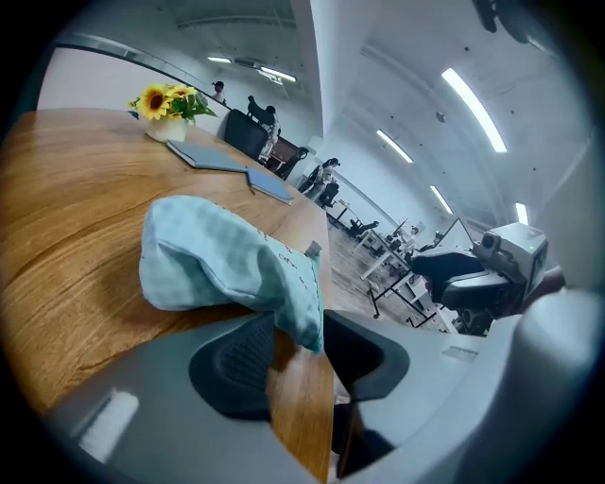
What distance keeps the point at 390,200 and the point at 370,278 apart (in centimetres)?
304.4

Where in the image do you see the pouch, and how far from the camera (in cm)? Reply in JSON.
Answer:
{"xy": [218, 261], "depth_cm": 7.8}

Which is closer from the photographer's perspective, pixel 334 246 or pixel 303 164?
pixel 334 246

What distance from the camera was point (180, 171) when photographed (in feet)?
0.674

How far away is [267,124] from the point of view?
3.535 ft

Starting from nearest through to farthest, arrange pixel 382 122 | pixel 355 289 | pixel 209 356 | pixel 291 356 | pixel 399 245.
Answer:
pixel 209 356 < pixel 291 356 < pixel 355 289 < pixel 399 245 < pixel 382 122

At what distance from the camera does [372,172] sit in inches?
161.63

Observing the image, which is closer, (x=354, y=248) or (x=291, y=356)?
(x=291, y=356)

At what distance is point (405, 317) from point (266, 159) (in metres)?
4.030

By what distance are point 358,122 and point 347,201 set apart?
8.559 feet

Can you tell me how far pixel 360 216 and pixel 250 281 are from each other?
5103 mm

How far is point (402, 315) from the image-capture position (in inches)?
90.96

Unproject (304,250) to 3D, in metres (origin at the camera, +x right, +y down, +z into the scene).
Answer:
(0.004, 0.020, 0.279)

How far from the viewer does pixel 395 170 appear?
390.4 cm

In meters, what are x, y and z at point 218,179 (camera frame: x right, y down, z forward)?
(-0.190, -0.140, 0.282)

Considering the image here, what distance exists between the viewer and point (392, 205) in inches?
169.16

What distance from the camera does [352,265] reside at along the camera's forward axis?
9.143 feet

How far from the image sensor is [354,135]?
3.799m
